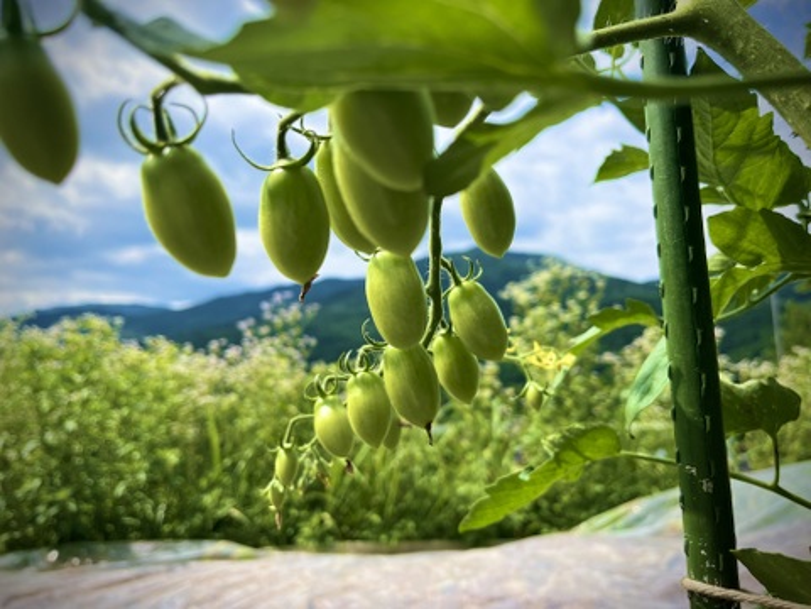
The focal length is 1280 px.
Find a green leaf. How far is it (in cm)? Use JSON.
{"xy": [497, 141], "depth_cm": 35.7}
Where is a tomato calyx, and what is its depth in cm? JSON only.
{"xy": [284, 148], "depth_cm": 43.3}
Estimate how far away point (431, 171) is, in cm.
36.2
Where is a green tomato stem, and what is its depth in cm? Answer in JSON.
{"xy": [283, 136], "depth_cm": 43.0}
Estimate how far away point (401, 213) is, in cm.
37.9
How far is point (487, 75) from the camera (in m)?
0.313
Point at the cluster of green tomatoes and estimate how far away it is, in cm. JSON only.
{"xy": [392, 281], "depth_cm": 47.3}
